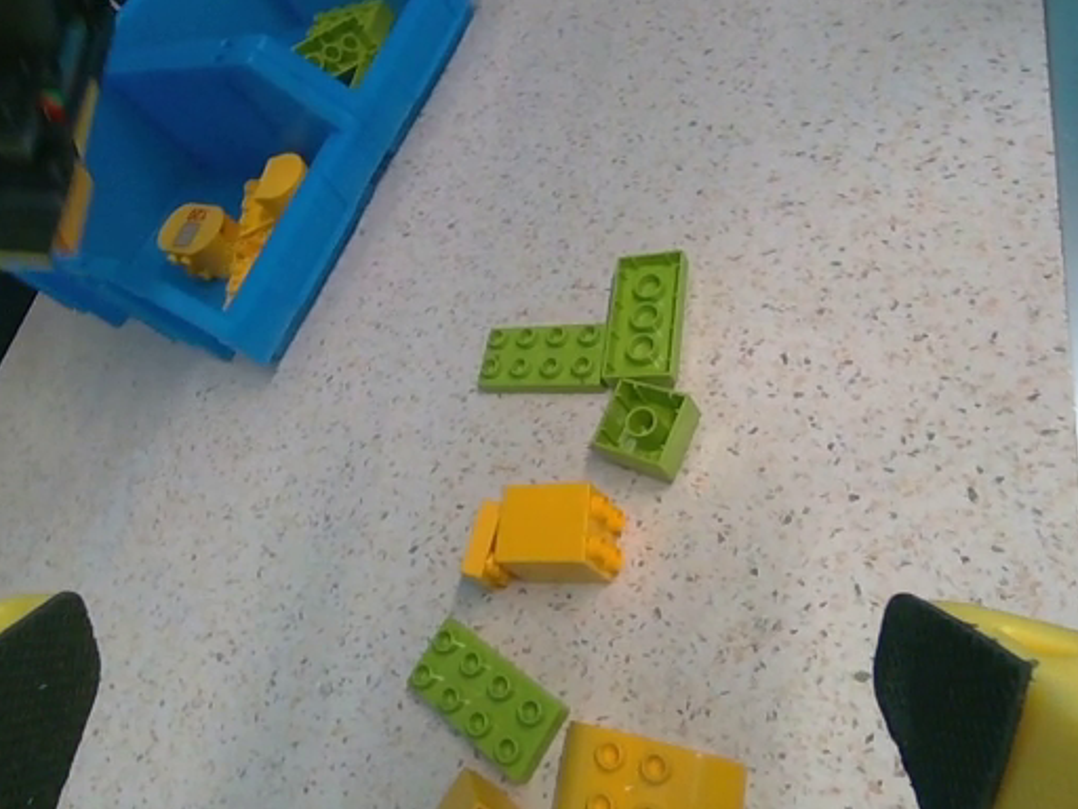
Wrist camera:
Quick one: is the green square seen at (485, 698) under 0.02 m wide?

no

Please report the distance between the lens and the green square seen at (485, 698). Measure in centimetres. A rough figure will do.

32

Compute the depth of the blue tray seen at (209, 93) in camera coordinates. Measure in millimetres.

512

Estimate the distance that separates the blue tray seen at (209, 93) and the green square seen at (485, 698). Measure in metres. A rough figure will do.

0.39

